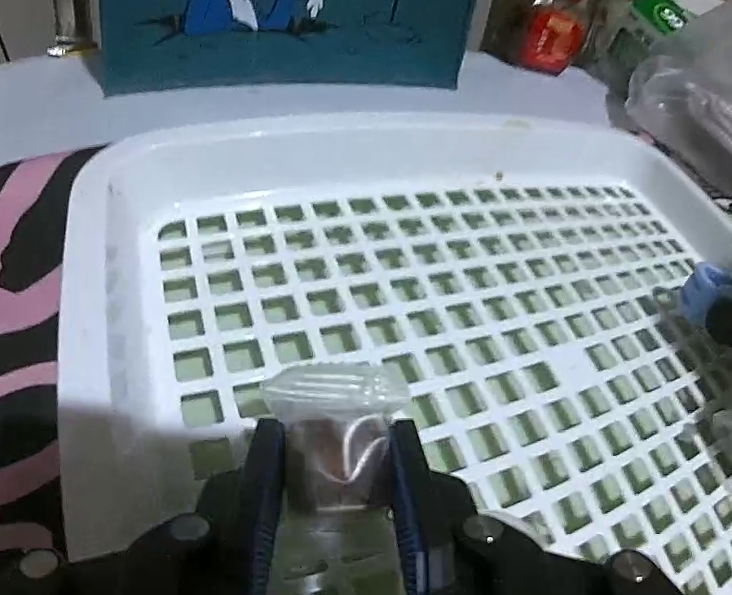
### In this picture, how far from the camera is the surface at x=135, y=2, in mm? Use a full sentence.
The surface at x=135, y=2 lies at roughly 245 millimetres from the camera.

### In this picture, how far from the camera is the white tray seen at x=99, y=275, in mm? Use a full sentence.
The white tray seen at x=99, y=275 lies at roughly 129 millimetres from the camera.

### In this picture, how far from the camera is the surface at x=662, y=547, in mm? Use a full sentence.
The surface at x=662, y=547 lies at roughly 126 millimetres from the camera.

